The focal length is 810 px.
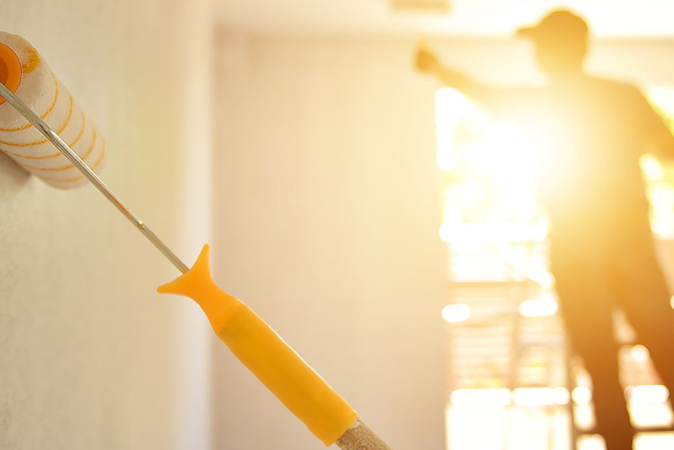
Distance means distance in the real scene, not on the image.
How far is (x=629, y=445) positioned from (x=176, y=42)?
5.85 feet

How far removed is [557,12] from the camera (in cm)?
242

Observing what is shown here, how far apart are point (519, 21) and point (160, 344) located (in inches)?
107

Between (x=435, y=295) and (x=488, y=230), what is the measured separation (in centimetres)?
84

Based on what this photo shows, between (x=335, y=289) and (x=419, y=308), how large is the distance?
41cm

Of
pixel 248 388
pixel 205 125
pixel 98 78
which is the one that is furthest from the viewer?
pixel 248 388

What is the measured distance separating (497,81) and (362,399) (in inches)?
64.6

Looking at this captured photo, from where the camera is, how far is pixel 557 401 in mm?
4373

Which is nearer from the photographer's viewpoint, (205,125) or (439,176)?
(205,125)

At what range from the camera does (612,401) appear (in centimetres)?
248

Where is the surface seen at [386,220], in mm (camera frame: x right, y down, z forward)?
(231, -23, 3831)

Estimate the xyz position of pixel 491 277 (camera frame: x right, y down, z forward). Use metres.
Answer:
(0.83, 0.28, 4.39)

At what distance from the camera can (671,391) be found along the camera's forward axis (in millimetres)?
2418

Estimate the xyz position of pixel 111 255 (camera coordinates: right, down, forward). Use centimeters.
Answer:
(-28, 4, 101)

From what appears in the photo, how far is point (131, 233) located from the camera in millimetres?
1171

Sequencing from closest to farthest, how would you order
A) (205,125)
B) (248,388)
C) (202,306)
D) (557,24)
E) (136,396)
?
(202,306), (136,396), (557,24), (205,125), (248,388)

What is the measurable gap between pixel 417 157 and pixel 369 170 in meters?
0.24

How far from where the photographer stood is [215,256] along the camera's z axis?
361 cm

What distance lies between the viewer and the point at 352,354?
3772mm

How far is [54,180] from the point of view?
59 cm

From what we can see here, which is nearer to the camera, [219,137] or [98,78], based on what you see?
[98,78]

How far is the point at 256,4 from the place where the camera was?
3348 millimetres

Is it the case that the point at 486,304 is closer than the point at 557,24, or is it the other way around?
the point at 557,24
